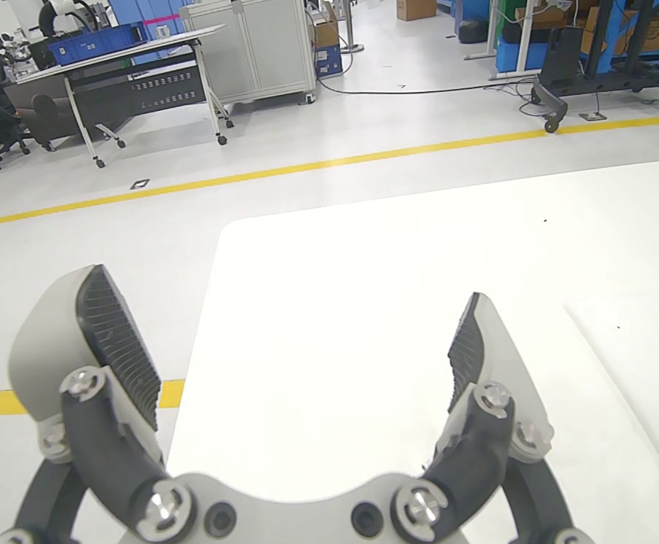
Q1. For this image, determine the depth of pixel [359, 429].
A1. 281 mm

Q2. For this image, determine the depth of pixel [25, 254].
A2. 1823 mm

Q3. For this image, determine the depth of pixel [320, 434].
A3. 281 mm

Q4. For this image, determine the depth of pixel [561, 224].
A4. 425 mm

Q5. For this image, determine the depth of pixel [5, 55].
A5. 2734 mm

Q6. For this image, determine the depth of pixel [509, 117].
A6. 2259 mm

